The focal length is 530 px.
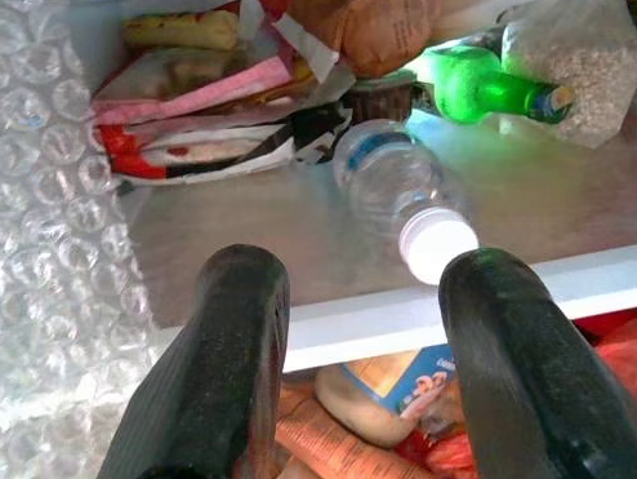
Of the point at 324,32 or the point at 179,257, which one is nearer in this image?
the point at 179,257

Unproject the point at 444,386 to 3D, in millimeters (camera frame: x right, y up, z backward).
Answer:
(86, -101, -352)

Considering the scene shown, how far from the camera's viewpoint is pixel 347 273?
251 millimetres

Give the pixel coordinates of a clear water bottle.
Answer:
(392,181)

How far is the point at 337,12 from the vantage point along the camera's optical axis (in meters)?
0.38

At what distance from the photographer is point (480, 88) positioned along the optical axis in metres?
0.44

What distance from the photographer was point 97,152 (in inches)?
5.11

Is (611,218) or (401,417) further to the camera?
(401,417)

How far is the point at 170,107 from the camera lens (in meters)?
0.39

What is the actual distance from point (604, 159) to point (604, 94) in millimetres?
61

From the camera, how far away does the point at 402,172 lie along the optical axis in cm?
24.0

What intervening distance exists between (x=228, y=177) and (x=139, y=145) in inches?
2.71

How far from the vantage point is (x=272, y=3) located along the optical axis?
1.578 feet

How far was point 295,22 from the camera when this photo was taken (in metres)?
0.44

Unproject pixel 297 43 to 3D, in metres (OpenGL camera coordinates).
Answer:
(-0.017, 0.160, -0.431)

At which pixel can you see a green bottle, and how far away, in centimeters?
(489, 87), 43.6 centimeters

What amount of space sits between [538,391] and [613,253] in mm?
201

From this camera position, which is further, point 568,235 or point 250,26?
point 250,26

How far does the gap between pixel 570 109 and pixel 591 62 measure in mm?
37
